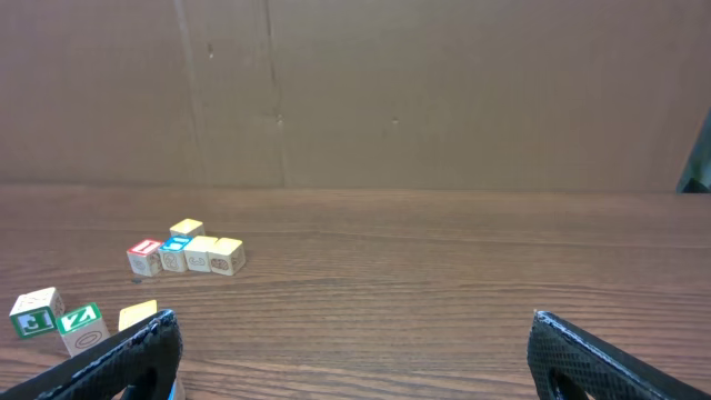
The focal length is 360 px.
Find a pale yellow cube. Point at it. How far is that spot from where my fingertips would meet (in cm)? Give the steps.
Where the fingertips would meet: at (351, 330), depth: about 9.5 cm
Pale yellow cube: at (189, 228), depth: about 45.8 cm
Ahead = object depth - fingertip depth = 45.8 - 9.5 = 36.3 cm
Right of the fingertips: about -20.8 cm
Down from the fingertips: about 0.3 cm
Distance = sqrt(ahead^2 + right^2 + down^2) = sqrt(36.3^2 + (-20.8)^2 + 0.3^2) = 41.8 cm
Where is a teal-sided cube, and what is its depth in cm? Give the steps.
Location: (38, 310)
Edges: (31, 293), (43, 332)
Size in pixels = sqrt((43 - 31)^2 + (332 - 293)^2) = 41 px
True size: about 4.0 cm
Depth = focal length * true size / size in pixels = 360 * 4.0 / 41 = 35.1 cm
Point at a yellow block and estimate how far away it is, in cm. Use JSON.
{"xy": [127, 316], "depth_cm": 31.9}
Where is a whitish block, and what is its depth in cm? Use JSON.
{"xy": [82, 327], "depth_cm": 31.1}
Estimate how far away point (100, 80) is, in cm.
60.3
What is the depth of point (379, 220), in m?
0.53
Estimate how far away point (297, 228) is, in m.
0.52
